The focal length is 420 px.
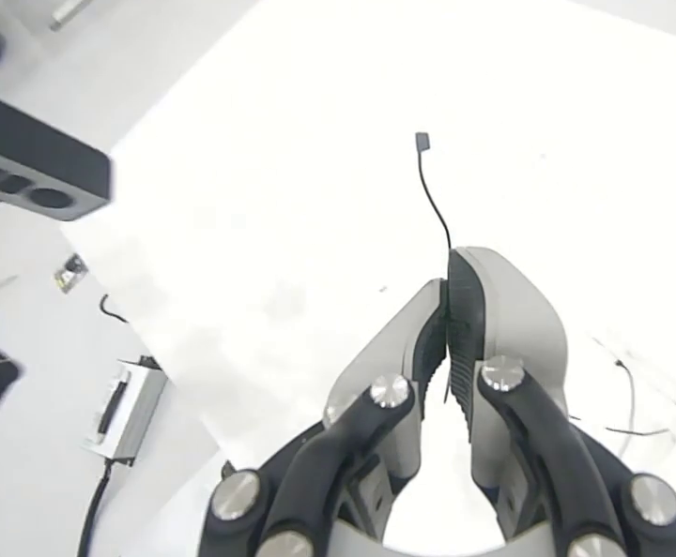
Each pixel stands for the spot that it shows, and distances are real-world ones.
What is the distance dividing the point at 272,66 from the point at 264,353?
0.387 m

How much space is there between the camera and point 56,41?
2.474 metres

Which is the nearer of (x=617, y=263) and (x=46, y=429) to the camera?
(x=617, y=263)

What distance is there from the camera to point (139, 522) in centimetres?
126.2

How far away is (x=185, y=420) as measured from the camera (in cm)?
132.2

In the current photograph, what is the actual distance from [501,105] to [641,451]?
0.348m

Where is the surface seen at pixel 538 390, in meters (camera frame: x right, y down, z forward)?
(0.041, 0.023, 0.078)

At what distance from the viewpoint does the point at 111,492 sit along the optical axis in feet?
4.368

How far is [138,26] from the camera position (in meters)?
2.213

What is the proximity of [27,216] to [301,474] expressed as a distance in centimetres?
228.3

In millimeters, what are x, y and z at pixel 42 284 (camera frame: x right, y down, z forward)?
(-990, 19, 1822)

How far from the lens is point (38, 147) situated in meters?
0.252

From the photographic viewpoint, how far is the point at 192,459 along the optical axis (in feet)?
4.145

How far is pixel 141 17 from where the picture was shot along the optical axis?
7.309ft

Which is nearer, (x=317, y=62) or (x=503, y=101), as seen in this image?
(x=503, y=101)

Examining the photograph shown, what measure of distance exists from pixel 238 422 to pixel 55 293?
1584 millimetres

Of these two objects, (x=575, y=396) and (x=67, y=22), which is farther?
(x=67, y=22)

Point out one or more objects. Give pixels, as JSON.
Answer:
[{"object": "zip tie", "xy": [429, 192]}]
